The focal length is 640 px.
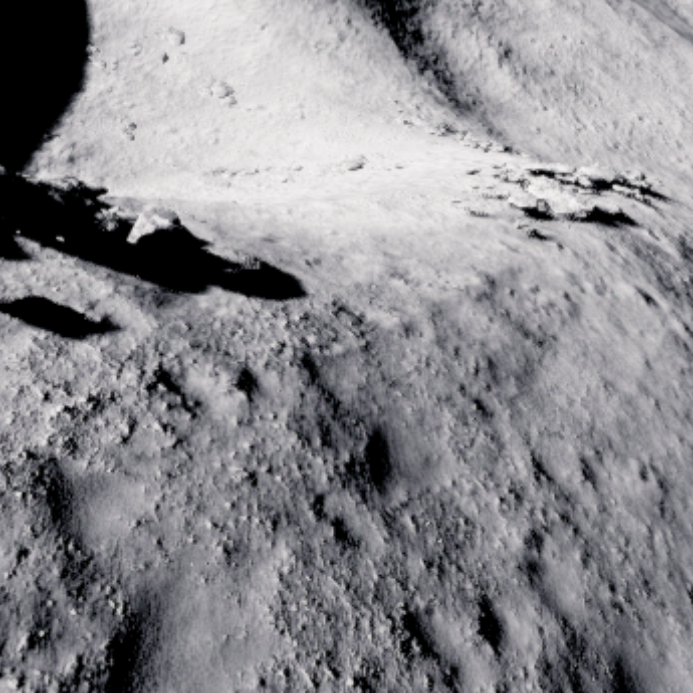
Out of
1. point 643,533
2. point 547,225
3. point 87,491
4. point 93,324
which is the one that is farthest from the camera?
point 547,225

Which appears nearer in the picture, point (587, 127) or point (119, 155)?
point (119, 155)

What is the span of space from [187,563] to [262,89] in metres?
56.9

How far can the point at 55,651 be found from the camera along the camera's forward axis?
15.9 ft

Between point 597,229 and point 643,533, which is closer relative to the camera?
point 643,533

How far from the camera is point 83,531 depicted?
18.7 ft

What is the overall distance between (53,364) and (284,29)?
6406 cm

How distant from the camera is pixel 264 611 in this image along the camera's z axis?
236 inches

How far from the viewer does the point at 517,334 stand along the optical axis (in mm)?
13197

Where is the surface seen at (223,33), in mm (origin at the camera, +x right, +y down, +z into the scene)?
(-11589, -28707, 62122)

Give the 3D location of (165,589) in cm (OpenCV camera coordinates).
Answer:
(-168, 226, 568)

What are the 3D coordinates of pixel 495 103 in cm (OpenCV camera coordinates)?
(1605, -2629, 7487)

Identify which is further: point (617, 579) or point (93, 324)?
point (617, 579)

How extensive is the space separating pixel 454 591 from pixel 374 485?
1575 mm

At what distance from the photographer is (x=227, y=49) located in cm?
6089

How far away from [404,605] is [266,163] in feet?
137

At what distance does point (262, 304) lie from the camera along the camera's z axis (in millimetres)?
10524

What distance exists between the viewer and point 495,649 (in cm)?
700

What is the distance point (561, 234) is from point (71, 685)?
18.9 m

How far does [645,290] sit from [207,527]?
633 inches

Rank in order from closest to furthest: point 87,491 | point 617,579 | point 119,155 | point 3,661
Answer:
point 3,661 < point 87,491 < point 617,579 < point 119,155

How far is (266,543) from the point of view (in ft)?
21.6

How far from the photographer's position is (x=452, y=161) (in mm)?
38705
